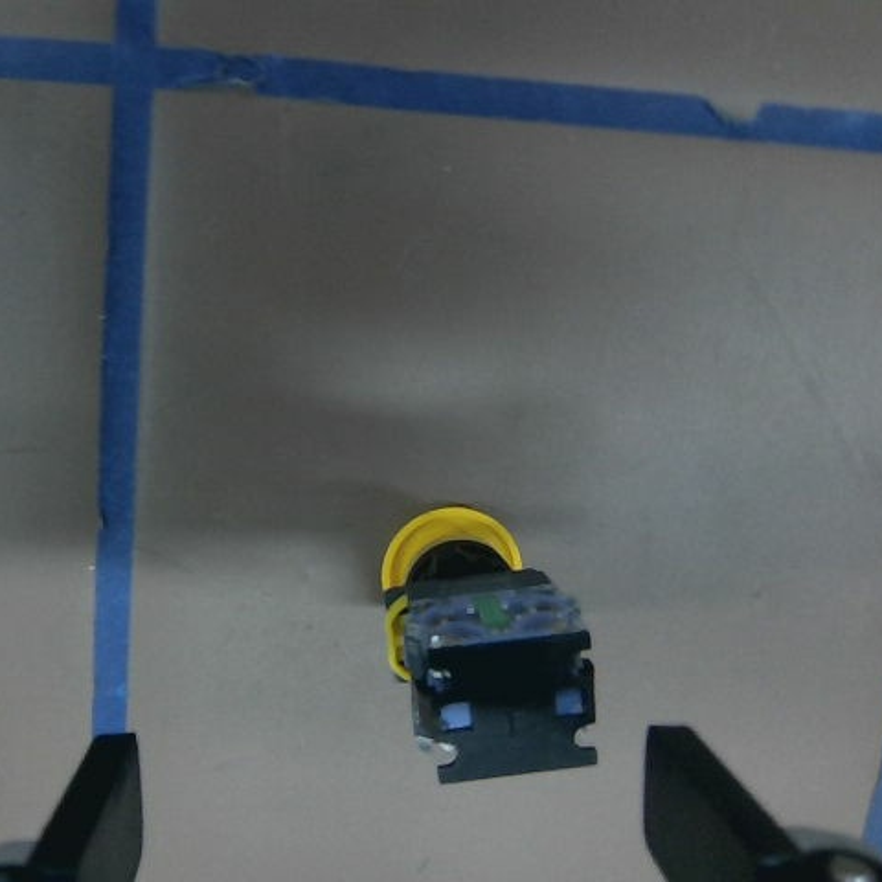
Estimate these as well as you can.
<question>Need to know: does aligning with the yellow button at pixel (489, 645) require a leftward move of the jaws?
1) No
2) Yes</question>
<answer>1) No</answer>
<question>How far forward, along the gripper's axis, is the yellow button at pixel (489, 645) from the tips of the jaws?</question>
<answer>11 millimeters</answer>
